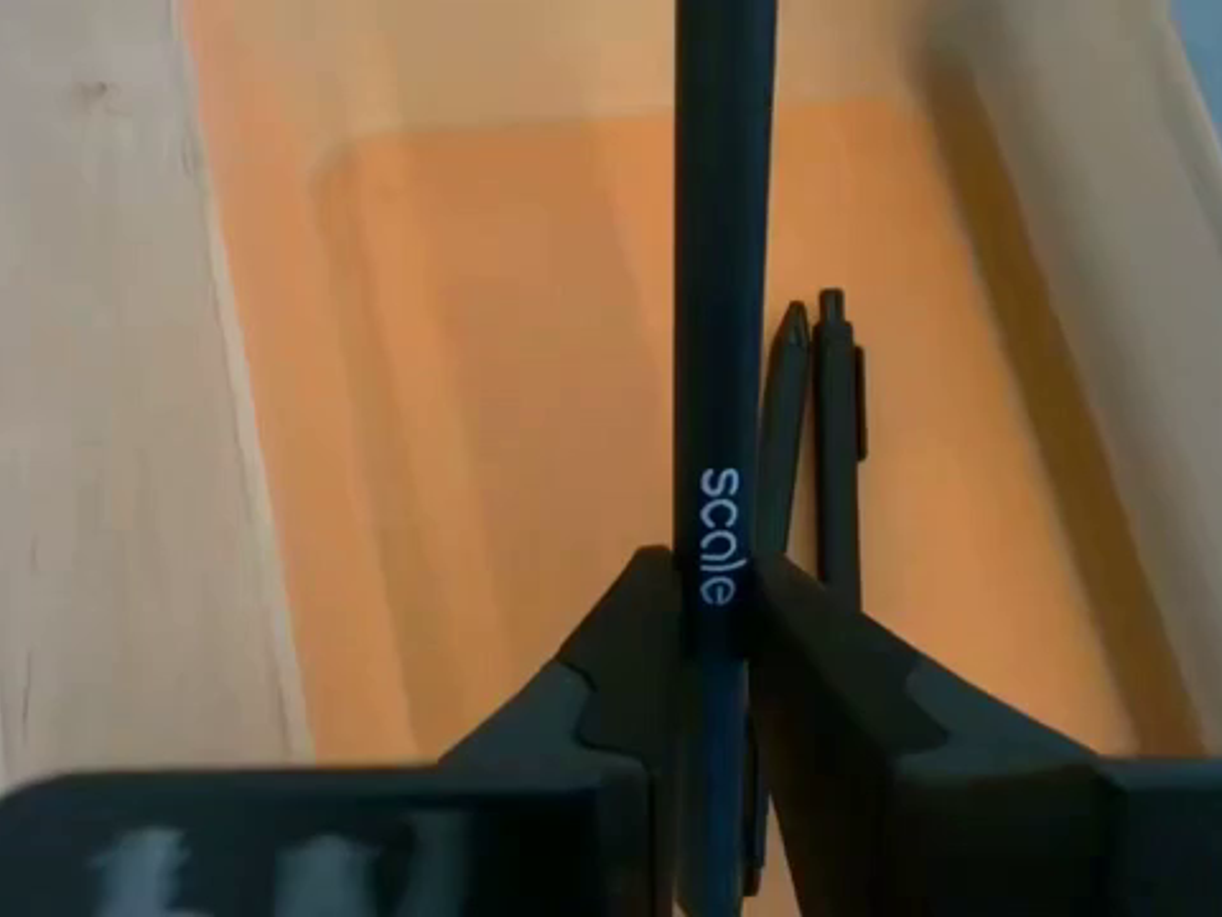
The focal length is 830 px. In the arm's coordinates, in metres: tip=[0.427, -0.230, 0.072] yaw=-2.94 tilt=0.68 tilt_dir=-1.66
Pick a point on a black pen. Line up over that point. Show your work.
Black pen: pixel (721, 383)
Where the gripper would land: (719, 597)
Error right in the picture ≈ -0.007 m
Error up in the picture ≈ 0.021 m
Picture right, in the arm's axes = (cos(yaw), sin(yaw)) = (cos(-2.94), sin(-2.94)) = (-0.980, -0.200)
Picture up, in the arm's axes = (-sin(yaw), cos(yaw)) = (0.200, -0.980)
Move = error right * picture right + error up * picture up = -0.007 * (-0.980, -0.200) + 0.021 * (0.200, -0.980) = (0.011, -0.019) m
Goal = tip + move = (0.427, -0.230) + (0.011, -0.019) = (0.438, -0.249) m
Length of the move = sqrt(0.011^2 + (-0.019)^2) = 0.022 m
Lined up before the move (within 0.02 m)? 0.022 >= 0.02, so no
